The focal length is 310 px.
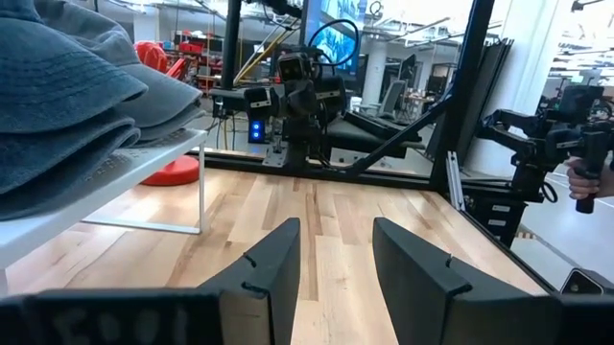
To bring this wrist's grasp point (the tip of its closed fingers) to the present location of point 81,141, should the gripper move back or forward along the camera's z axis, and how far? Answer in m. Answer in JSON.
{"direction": "forward", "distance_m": 0.075}

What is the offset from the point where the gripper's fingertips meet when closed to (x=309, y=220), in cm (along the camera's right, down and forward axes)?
(-1.1, 6.7, 47.6)

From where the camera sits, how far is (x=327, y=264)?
457mm

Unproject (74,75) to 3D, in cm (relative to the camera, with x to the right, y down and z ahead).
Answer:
(-14.7, -6.3, 19.2)

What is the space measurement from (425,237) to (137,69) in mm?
523

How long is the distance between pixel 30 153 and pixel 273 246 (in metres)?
0.179

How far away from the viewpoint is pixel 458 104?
32.40 inches

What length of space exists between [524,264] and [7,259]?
0.670m

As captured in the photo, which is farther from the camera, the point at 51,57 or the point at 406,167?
the point at 406,167

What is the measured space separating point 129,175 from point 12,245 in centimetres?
10.1

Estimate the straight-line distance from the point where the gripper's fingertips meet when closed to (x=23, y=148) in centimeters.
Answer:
18.8

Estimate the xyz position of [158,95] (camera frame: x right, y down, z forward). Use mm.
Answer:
(-161, -85, 328)

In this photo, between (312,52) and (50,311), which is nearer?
(50,311)

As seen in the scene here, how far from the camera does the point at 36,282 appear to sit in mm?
343

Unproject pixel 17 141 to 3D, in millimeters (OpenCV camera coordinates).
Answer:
(-166, -19, 175)

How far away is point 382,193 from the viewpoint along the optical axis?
0.785 meters

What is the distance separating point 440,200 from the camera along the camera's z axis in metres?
0.793

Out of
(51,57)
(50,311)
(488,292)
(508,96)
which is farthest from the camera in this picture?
(508,96)

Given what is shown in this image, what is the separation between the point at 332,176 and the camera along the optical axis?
82.4 cm

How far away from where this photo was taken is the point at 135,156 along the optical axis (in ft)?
0.942

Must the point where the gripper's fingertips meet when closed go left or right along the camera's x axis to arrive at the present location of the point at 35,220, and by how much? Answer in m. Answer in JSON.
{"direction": "left", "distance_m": 0.162}

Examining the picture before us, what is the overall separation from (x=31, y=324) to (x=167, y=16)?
435.7 cm

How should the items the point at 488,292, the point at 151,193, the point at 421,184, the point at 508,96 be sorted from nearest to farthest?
the point at 488,292
the point at 151,193
the point at 421,184
the point at 508,96

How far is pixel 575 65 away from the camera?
2.672m

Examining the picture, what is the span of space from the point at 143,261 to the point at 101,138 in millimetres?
252

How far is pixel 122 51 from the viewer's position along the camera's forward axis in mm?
334

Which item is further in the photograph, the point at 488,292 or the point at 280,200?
the point at 280,200
